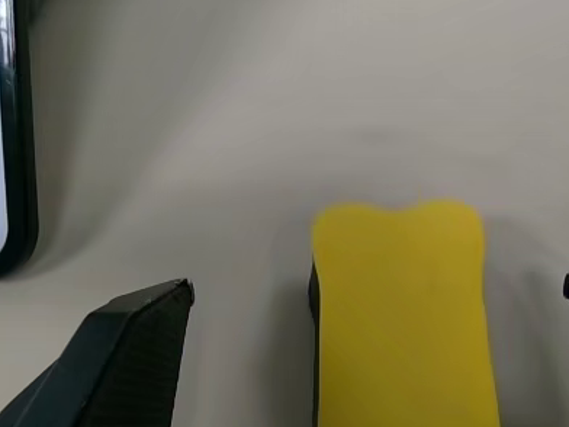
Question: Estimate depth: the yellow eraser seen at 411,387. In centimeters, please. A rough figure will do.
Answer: 10

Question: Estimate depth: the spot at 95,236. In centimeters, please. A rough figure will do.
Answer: 14

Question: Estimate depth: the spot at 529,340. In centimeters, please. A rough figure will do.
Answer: 12

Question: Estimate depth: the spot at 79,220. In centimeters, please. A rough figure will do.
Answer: 14

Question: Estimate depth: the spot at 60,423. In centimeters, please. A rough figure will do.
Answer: 6

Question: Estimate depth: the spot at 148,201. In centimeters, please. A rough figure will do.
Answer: 14

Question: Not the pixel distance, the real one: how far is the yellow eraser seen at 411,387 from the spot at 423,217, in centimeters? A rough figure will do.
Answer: 3

